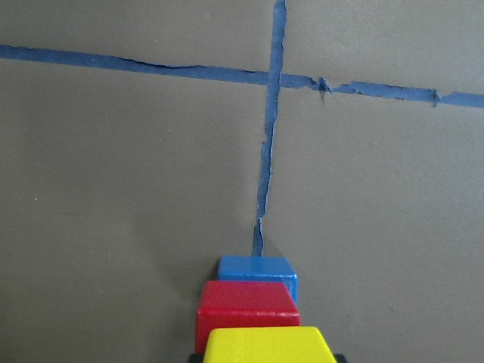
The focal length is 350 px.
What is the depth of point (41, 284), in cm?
25.8
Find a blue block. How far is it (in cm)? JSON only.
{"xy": [234, 268], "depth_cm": 22.8}
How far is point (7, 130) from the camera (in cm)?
25.5
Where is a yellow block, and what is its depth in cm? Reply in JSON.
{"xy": [274, 344], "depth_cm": 14.2}
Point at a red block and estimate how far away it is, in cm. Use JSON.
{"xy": [231, 304], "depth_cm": 17.8}
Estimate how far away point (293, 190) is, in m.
0.26
